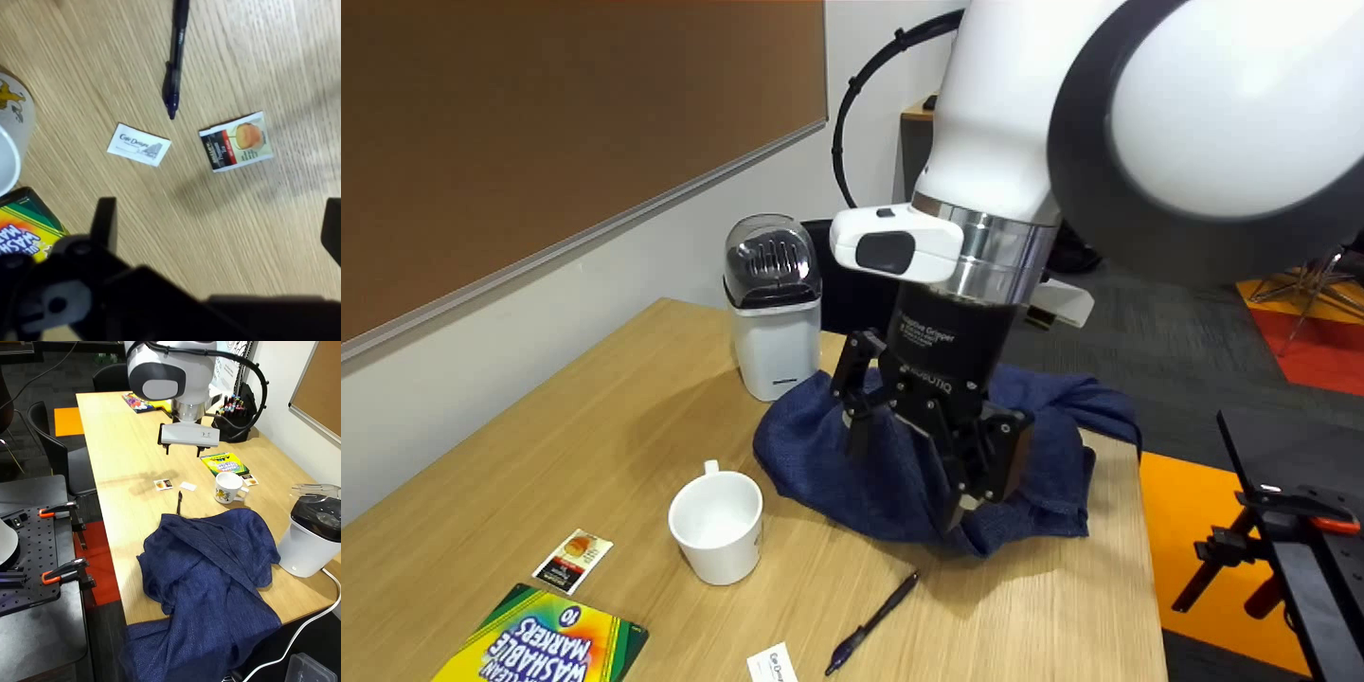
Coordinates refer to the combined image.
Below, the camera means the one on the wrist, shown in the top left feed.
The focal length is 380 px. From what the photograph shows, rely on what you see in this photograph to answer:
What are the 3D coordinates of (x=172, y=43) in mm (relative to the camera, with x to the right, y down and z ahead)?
(1, -112, 336)

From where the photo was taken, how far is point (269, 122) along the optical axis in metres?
0.388

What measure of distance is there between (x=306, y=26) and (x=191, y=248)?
28.9cm

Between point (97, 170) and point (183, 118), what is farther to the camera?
point (97, 170)

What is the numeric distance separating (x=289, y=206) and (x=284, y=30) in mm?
206

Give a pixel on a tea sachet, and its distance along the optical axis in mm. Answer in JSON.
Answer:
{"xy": [236, 142], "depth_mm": 397}

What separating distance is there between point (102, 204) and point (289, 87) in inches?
10.87

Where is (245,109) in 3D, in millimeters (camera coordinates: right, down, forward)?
(73, -60, 379)

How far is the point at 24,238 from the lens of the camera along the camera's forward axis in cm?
45.7

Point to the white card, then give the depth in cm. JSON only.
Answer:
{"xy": [138, 144], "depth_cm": 39.7}

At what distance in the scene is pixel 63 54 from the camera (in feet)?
1.118

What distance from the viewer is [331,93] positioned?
37.0 centimetres

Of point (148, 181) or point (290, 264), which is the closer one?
point (148, 181)

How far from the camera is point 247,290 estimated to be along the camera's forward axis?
544 millimetres

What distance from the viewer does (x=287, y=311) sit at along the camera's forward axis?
94mm

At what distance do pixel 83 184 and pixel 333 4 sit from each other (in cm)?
29.8

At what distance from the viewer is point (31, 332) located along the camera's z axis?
0.109 meters

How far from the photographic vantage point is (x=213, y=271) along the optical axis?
0.521m

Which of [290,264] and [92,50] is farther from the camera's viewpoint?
[290,264]
